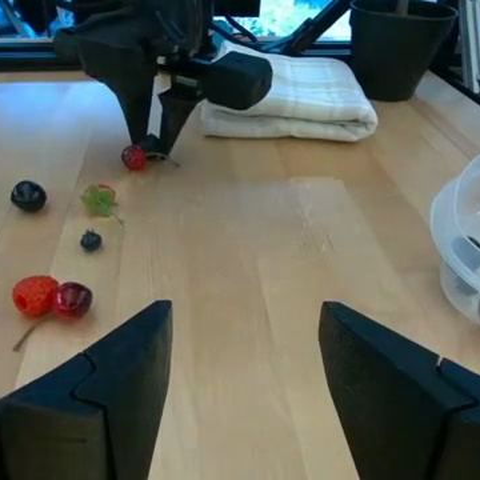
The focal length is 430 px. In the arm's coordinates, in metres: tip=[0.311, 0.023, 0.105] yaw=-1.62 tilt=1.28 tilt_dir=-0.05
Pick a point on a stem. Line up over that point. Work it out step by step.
Stem: pixel (23, 340)
Spot straight below the gripper: below the picture
Gap right in the picture ≈ -0.115 m
Gap up in the picture ≈ 0.084 m
Picture right, in the arm's axes = (cos(yaw), sin(yaw)) = (cos(-1.62), sin(-1.62)) = (-0.049, -0.999)
Picture up, in the arm's axes = (-sin(yaw), cos(yaw)) = (0.999, -0.049)
Move = gap right × picture right + gap up × picture up = -0.115 × (-0.049, -0.999) + 0.084 × (0.999, -0.049) = (0.090, 0.111) m
Goal = tip + move = (0.311, 0.023) + (0.090, 0.111) = (0.401, 0.134) m
Length of the move = √(0.090² + 0.111²) = 0.143 m
Lined up already (within 0.02 m)? 0.143 ≥ 0.02, so no
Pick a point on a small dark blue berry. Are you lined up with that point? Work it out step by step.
Small dark blue berry: pixel (91, 239)
Spot straight below the gripper: below the picture
Gap right in the picture ≈ -0.093 m
Gap up in the picture ≈ 0.166 m
Picture right, in the arm's axes = (cos(yaw), sin(yaw)) = (cos(-1.62), sin(-1.62)) = (-0.049, -0.999)
Picture up, in the arm's axes = (-sin(yaw), cos(yaw)) = (0.999, -0.049)
Move = gap right × picture right + gap up × picture up = -0.093 × (-0.049, -0.999) + 0.166 × (0.999, -0.049) = (0.170, 0.085) m
Goal = tip + move = (0.311, 0.023) + (0.170, 0.085) = (0.481, 0.108) m
Length of the move = √(0.170² + 0.085²) = 0.190 m
Lined up (within 0.02 m)? 0.190 ≥ 0.02, so no
